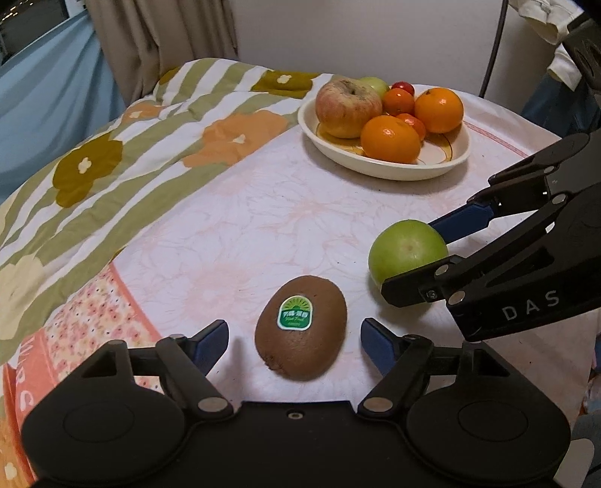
### If this image were projected onto a see-through screen, is the green apple on the left or right for viewers on the projector's side?
Right.

### If the image were displayed upside down on a monitor, which of the green apple or the brown kiwi would a viewer see further down the screen?
The green apple.

### A speaker who always confuses left and right asks for 'the right one' of the green apple and the brown kiwi in this picture. Which do they actually want, the brown kiwi or the green apple?
The brown kiwi.

